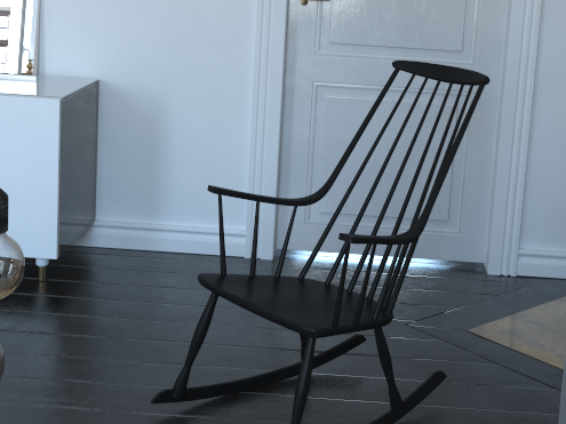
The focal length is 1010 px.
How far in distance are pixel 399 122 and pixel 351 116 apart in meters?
0.21

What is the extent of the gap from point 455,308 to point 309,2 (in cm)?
139

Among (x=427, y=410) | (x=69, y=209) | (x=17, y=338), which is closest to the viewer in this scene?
(x=427, y=410)

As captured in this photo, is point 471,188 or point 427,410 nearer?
point 427,410

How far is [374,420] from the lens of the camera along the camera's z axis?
2.91 metres

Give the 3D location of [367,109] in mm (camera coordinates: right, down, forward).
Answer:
(360, -438, 4259)

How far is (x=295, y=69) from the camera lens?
13.9 feet

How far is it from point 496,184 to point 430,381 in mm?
1375

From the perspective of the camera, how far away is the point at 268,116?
4218 millimetres

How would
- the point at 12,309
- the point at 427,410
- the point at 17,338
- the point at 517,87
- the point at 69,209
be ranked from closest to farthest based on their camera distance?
1. the point at 427,410
2. the point at 17,338
3. the point at 12,309
4. the point at 517,87
5. the point at 69,209

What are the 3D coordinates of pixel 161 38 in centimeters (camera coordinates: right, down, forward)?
(-51, -73, 420)

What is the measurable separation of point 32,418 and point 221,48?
1826mm

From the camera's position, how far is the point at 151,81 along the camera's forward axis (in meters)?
4.25

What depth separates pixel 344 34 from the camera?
418 centimetres

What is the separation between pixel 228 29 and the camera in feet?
13.7

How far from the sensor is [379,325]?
9.20 feet

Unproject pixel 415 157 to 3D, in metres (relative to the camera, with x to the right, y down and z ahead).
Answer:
(0.57, -0.24, 4.30)

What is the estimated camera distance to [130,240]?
442cm

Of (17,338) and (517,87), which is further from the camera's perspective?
(517,87)

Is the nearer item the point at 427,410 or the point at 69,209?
the point at 427,410

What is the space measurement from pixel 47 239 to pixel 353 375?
1320 millimetres

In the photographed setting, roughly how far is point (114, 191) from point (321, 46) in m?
1.08

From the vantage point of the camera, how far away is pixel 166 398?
2.98 metres
